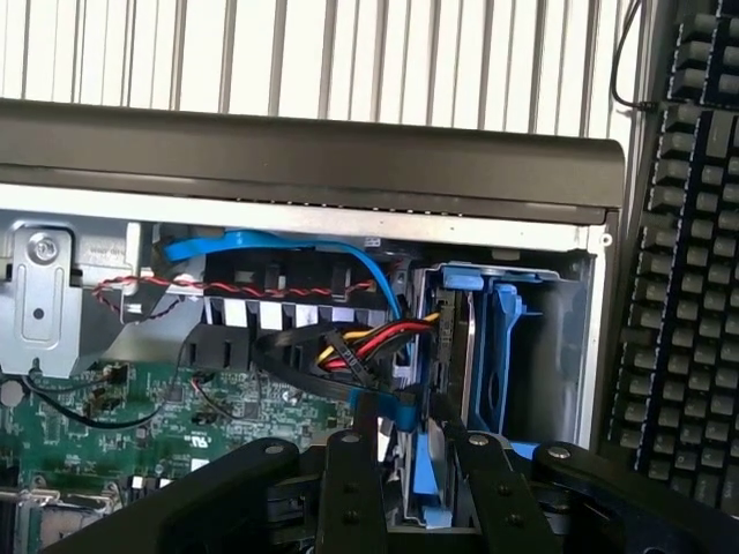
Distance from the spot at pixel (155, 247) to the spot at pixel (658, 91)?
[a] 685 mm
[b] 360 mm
b

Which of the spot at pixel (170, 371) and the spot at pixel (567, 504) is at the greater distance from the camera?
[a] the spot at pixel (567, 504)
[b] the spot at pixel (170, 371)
b

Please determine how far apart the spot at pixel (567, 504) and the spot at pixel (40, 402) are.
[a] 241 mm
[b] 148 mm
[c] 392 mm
c

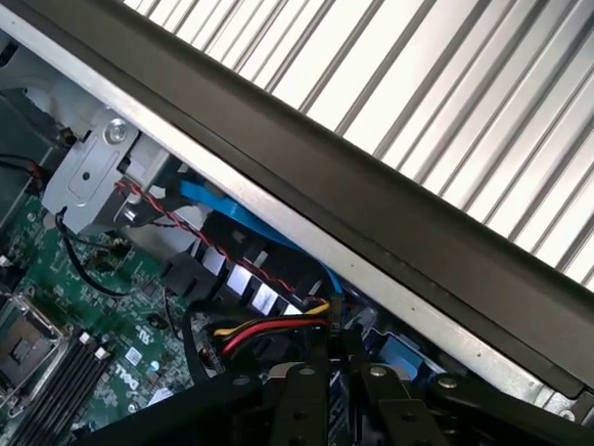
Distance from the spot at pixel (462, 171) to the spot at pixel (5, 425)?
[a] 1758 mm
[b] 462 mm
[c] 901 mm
b

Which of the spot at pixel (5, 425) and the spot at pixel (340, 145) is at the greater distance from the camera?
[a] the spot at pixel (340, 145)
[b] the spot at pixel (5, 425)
b

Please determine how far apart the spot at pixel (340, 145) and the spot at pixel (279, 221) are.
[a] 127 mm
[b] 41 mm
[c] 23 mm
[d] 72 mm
b

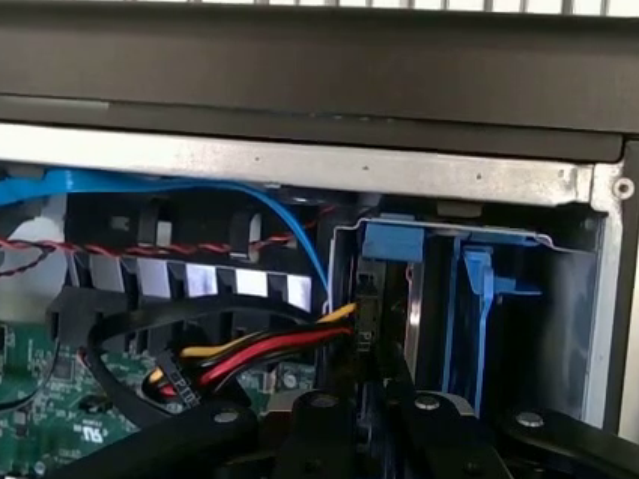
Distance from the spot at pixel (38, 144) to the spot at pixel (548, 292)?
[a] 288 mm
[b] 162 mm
b

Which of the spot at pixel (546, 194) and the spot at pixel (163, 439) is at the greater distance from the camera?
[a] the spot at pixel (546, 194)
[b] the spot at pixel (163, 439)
a

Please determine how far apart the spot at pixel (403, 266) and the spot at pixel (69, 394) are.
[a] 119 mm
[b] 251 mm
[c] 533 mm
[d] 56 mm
b

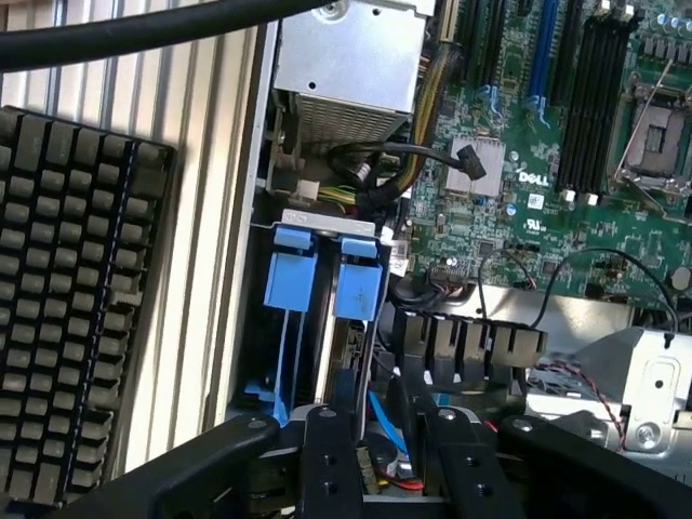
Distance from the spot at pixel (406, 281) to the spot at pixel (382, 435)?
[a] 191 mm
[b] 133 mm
b

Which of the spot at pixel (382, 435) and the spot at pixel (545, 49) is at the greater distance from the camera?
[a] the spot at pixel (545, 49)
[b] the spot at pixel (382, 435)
a

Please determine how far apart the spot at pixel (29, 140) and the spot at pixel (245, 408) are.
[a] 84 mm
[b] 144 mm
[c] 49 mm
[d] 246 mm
d

